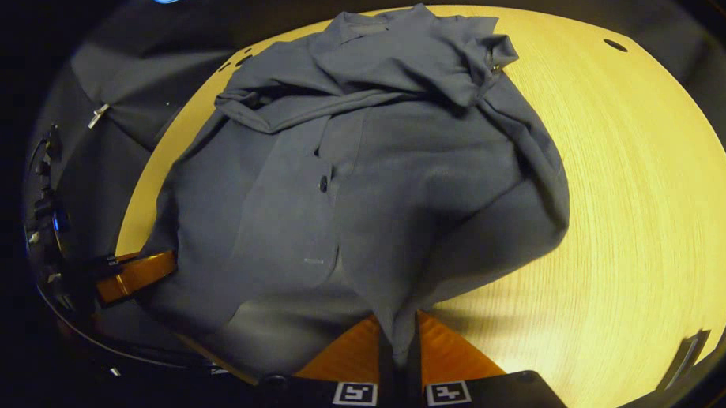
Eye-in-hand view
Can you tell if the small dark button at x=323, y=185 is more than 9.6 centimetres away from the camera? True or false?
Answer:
true
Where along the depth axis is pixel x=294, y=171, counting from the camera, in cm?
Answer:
23.4 centimetres
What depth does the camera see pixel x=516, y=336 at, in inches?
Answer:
4.7 inches
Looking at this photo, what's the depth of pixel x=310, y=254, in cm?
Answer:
18.2 centimetres
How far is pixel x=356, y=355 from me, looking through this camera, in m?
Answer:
0.089 metres
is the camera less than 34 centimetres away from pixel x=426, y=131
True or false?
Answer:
true
